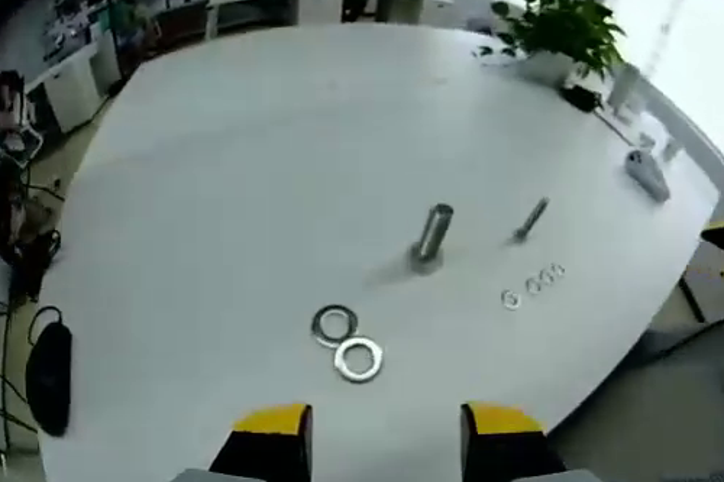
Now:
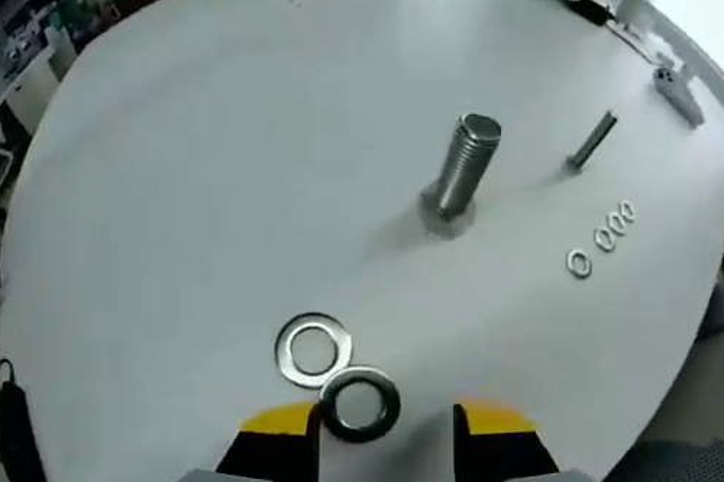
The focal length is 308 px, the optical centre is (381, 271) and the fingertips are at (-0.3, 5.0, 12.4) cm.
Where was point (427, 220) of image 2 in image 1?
[411, 263]
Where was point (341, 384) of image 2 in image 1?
[348, 347]
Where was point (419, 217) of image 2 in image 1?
[406, 261]
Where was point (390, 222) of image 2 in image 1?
[386, 263]
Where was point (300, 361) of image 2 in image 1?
[326, 331]
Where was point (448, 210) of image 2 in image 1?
[424, 257]
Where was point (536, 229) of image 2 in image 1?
[483, 275]
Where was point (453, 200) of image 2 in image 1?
[427, 250]
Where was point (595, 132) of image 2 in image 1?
[533, 213]
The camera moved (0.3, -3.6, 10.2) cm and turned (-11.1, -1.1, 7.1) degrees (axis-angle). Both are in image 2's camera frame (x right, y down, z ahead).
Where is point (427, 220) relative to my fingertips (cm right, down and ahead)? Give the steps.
In image 1: (411, 263)
Lens distortion: small
Corrected for the turn = (411, 263) rotated by (11.1, 1.1, -7.1) degrees = (413, 198)
Shift in y = 198 - 220 = -22 px
Pixels from centre = 198 - 271 = -73 px
Depth = (focal length * move down - pixels from centre * move ahead) / shift = (308 * (-3.6) - (-73) * 10.2) / (-22) = (-1108.8 - (-744.6)) / (-22) = -364.2 / (-22) = 16.6 cm
Right of the camera = (x - centre x) * depth / focal length = (427 - 381) * 16.6 / 308 = 2.5 cm
Down from the camera = (y - centre y) * depth / focal length = (220 - 271) * 16.6 / 308 = -2.7 cm
From the fingertips = (right, down, depth) - fingertips = (2.5, -2.7, 16.6) - (-0.3, 5.0, 12.4) = (2.8, -7.7, 4.2) cm
If I closed now, would that point be between the fingertips? no
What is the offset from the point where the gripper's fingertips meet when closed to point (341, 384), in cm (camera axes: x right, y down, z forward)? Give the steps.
In image 1: (348, 347)
Lens distortion: small
Corrected for the turn = (348, 347) rotated by (11.1, 1.1, -7.1) degrees = (361, 289)
Shift in y = 289 - 384 = -95 px
Pixels from centre = 289 - 271 = 18 px
Depth = (focal length * move down - pixels from centre * move ahead) / shift = (308 * (-3.6) - 18 * 10.2) / (-95) = (-1108.8 - 183.6) / (-95) = -1292.4 / (-95) = 13.6 cm
Right of the camera ≈ -1.9 cm
Down from the camera ≈ 5.3 cm
From the fingertips = (right, down, depth) - fingertips = (-1.9, 5.3, 13.6) - (-0.3, 5.0, 12.4) = (-1.6, 0.3, 1.2) cm
If I closed now, would that point be between the fingertips? maybe
